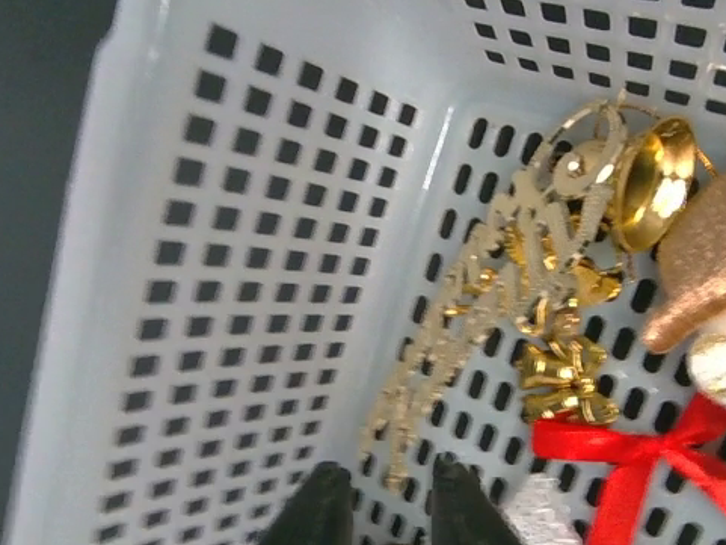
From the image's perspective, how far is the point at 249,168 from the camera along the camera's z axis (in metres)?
0.16

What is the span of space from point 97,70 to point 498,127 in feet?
0.39

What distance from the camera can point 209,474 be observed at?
18.5cm

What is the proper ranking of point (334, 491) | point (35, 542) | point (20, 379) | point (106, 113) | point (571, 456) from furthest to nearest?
point (20, 379), point (571, 456), point (35, 542), point (106, 113), point (334, 491)

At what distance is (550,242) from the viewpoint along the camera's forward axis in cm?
17.1

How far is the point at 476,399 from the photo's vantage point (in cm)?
19.9

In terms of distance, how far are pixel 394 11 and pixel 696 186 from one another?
9.7 centimetres

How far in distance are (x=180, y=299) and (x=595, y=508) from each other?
14.0 cm

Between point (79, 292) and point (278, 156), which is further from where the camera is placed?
point (278, 156)

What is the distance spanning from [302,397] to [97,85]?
0.379ft

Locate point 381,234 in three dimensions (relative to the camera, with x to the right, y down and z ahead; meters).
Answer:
(0.006, -0.013, 0.200)

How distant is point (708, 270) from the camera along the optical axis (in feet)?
0.49

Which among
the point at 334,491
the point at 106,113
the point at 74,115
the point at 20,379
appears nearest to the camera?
the point at 334,491

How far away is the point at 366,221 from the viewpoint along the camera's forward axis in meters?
0.19

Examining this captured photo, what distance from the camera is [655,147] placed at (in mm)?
155

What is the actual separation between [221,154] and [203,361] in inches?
2.30

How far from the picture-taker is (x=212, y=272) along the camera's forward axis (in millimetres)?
159

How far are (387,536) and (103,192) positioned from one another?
0.16m

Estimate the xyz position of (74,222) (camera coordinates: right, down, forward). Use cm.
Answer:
(-6.5, -1.1, 13.8)

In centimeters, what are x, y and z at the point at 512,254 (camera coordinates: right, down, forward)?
(4.7, -0.6, 18.3)

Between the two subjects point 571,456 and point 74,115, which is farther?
point 74,115

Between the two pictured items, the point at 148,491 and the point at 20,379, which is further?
the point at 20,379

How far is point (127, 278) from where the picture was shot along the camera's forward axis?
0.14 meters
